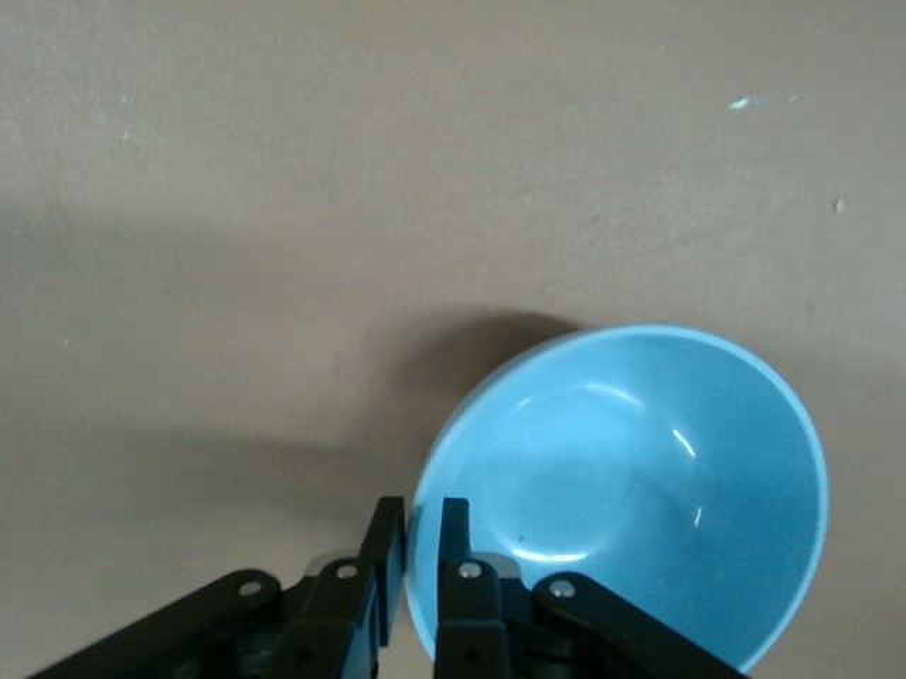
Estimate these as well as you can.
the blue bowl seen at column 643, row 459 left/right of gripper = right
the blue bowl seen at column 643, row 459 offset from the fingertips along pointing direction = 0.03 meters
